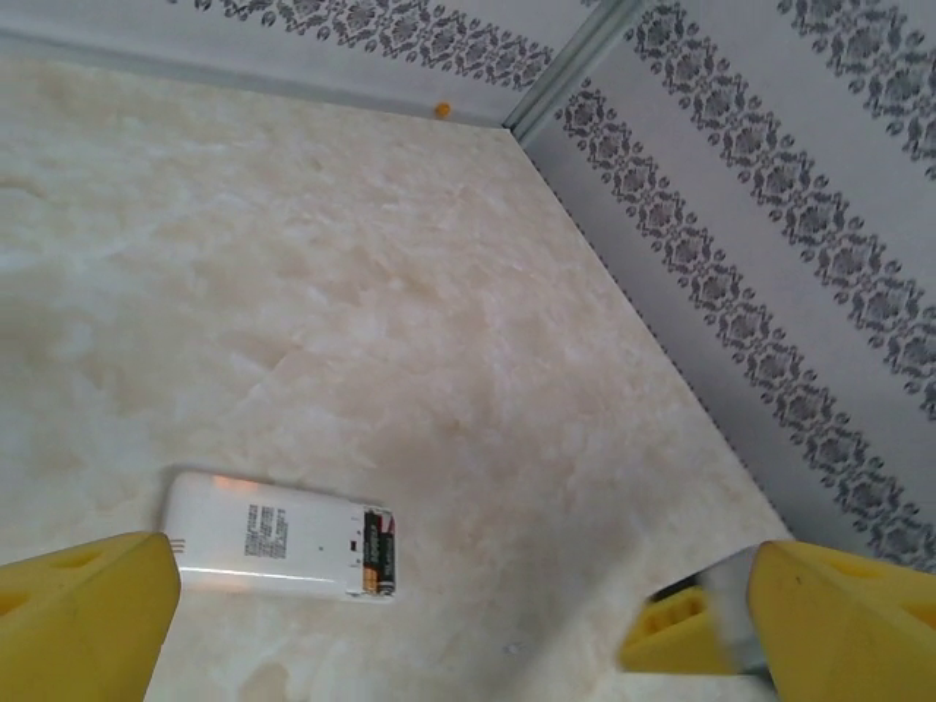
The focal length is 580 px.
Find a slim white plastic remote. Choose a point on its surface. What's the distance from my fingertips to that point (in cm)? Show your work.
Where the fingertips would meet: at (463, 565), depth ≈ 9.4 cm
Slim white plastic remote: at (242, 534), depth ≈ 28.1 cm
Forward = object depth − fingertip depth = 28.1 − 9.4 = 18.7 cm
Right of the fingertips ≈ -10.7 cm
Down from the fingertips ≈ 5.3 cm
Total distance = √(forward² + right² + down²) = √(18.7² + (-10.7)² + 5.3²) = 22.2 cm
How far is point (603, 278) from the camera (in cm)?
71.7
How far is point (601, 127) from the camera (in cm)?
78.3
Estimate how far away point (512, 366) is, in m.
0.511
